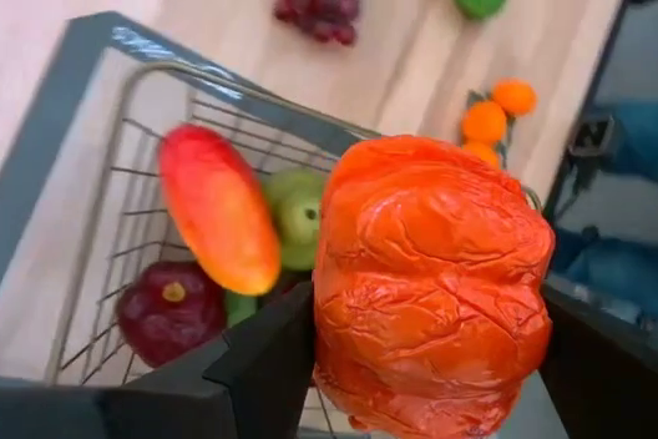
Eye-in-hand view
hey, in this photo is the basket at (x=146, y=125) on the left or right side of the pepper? Left
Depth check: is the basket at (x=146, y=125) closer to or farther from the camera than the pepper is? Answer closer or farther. Farther
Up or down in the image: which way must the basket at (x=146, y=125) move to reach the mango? Down
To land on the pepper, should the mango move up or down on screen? Down
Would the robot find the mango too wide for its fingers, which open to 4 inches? No
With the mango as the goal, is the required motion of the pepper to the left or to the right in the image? Left
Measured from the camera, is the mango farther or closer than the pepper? Farther
